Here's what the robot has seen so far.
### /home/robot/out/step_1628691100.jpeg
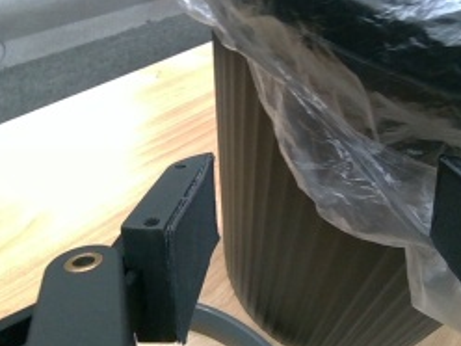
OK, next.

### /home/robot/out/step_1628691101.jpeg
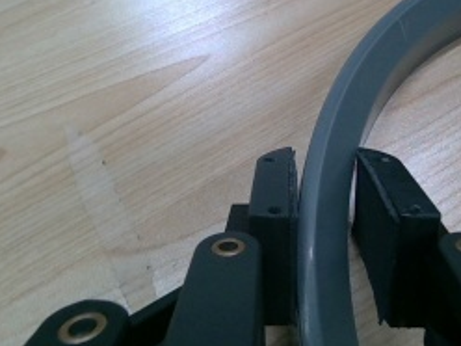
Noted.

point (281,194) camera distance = 81 mm.
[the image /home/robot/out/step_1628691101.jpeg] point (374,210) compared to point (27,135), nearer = Point (374,210).
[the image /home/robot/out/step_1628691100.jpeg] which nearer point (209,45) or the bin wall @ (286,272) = The bin wall @ (286,272).
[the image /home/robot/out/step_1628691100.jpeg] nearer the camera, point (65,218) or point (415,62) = Point (415,62).
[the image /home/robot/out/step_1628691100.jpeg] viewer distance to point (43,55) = 1625 mm.
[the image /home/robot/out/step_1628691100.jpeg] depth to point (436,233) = 89 mm.
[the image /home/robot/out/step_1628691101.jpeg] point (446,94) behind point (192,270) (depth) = 60 mm.
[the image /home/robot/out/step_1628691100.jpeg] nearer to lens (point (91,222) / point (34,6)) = Point (91,222).
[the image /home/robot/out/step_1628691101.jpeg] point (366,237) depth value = 85 mm.
